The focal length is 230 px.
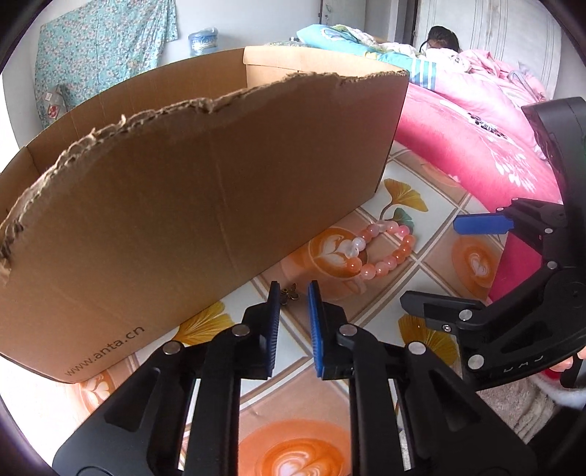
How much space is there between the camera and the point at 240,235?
0.337ft

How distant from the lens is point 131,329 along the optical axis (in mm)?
85

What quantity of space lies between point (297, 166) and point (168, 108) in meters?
0.062

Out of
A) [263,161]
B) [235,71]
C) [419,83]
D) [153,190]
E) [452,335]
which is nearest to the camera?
[153,190]

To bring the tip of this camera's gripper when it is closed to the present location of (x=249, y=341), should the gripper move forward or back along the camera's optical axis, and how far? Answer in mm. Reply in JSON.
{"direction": "back", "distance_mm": 56}

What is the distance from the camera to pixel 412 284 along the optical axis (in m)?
0.137

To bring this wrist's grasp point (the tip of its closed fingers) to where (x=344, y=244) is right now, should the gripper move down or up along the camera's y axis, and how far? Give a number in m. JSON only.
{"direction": "up", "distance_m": 0.027}

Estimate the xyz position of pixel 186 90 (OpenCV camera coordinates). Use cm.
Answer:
(-12.7, -16.9, 20.4)

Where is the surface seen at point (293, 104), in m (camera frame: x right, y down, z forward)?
(0.000, -0.046, 0.071)

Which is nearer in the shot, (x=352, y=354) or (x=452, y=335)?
(x=352, y=354)

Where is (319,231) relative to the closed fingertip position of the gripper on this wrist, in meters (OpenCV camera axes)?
(0.018, -0.036, 0.029)

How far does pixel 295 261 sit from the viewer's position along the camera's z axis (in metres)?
0.148

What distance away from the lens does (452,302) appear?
3.55 inches

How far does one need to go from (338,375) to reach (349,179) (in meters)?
0.114

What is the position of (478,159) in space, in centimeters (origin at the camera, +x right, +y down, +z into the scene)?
(26.1, -10.5, 22.6)

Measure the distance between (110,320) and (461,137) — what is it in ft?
1.379

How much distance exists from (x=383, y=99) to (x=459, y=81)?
2.075 feet

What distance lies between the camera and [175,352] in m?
0.062

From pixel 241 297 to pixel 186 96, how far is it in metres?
0.238

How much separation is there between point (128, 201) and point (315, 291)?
0.090 m

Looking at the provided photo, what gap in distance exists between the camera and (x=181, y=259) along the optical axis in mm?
84

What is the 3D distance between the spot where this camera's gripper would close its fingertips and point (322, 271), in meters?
0.024

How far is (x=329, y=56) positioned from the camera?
142 mm

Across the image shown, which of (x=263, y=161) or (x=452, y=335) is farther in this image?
(x=452, y=335)

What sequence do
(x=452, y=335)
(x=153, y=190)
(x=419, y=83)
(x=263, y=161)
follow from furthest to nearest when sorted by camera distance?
1. (x=419, y=83)
2. (x=452, y=335)
3. (x=263, y=161)
4. (x=153, y=190)

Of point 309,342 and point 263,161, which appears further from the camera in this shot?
point 309,342

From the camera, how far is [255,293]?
132 mm
